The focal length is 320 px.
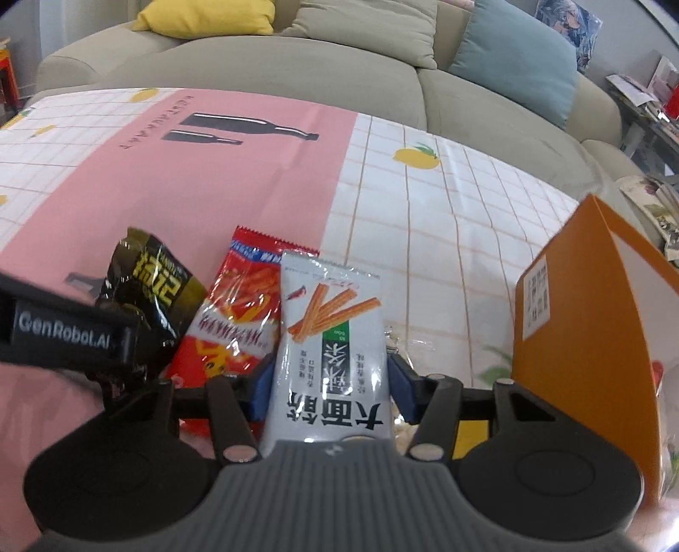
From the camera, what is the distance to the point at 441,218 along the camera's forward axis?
291 mm

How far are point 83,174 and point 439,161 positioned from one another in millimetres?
421

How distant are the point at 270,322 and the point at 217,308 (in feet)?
0.105

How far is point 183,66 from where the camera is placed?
1.546 ft

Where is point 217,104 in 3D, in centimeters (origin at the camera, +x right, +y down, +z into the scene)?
(-16.4, -25.3, 36.8)

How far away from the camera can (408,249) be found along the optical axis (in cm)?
25.5

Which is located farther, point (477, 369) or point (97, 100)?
point (97, 100)

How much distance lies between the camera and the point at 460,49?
73.4cm

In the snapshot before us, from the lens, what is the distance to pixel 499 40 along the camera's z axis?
2.211 ft

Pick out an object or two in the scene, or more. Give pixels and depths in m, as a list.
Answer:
- white snack packet [331,339]: 0.129 m
- beige sofa [297,72]: 0.487 m
- orange box [594,339]: 0.125 m

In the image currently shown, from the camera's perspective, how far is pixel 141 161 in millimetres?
264

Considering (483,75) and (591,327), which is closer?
(591,327)

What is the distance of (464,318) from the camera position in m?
0.223

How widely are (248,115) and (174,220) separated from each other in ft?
0.699

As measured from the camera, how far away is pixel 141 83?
41.7 centimetres

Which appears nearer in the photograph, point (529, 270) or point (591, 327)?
point (591, 327)

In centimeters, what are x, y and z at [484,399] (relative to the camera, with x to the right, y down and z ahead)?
(4.3, 3.3, 8.1)

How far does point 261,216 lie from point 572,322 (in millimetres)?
234
